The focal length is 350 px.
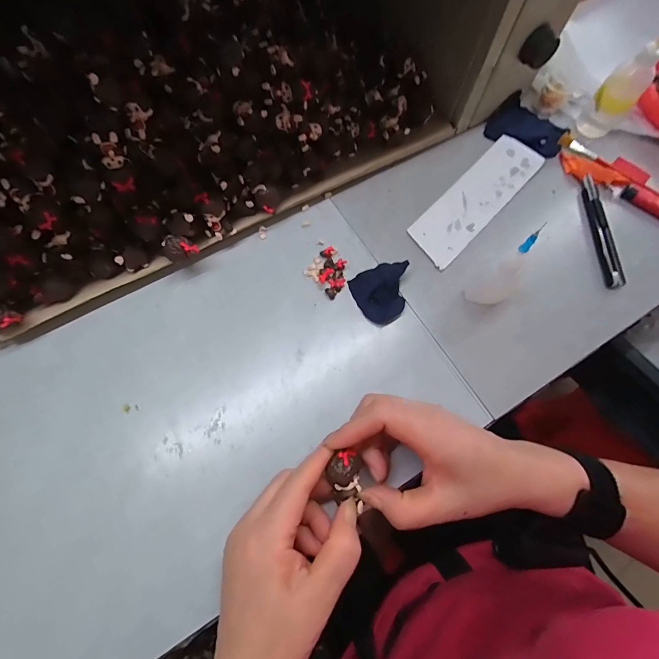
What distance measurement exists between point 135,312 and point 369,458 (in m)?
0.240

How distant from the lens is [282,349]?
0.311 meters

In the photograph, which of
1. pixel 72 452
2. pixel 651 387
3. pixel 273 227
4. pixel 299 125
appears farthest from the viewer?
pixel 651 387

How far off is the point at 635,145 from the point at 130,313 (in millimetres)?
609

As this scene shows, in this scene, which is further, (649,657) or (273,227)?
(273,227)

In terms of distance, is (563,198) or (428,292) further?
(563,198)

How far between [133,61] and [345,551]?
0.408 metres

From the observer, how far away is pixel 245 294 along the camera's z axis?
12.93 inches

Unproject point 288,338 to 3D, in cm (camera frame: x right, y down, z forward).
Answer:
(-3.6, 0.8, 31.5)

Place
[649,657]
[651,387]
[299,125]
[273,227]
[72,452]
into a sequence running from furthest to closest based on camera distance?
[651,387] > [273,227] > [299,125] > [72,452] > [649,657]

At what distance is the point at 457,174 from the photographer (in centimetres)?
38.4

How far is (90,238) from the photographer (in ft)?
0.991

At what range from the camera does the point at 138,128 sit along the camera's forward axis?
0.294 meters

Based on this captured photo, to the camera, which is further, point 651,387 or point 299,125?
point 651,387

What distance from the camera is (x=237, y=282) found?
332mm

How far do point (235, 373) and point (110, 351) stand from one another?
11.1 cm

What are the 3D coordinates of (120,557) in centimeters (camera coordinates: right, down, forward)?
(-14.9, 16.3, 25.1)

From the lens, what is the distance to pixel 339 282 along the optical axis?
0.331 m

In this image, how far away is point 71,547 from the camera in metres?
0.248

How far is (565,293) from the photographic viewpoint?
0.339 metres

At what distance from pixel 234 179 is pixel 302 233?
8.0 cm

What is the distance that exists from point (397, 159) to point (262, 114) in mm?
153

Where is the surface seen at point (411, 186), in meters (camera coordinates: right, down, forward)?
(0.089, -0.156, 0.382)
